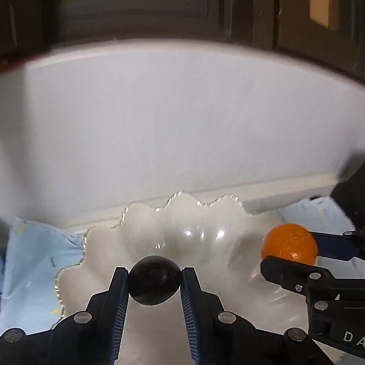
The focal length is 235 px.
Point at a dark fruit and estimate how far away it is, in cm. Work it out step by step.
Position in the image: (155, 279)
Endpoints: (134, 300), (172, 261)
Size in pixels = sqrt((172 - 134)^2 + (300 - 261)^2) = 54 px
Real size: about 2.8 cm
Distance from the camera = focal length * real size / size in pixels = 235 * 2.8 / 54 = 12.2 cm
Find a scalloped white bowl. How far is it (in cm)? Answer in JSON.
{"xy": [195, 230], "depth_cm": 28.8}
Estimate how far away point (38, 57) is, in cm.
16.9
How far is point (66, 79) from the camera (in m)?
0.18
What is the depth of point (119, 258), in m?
0.26
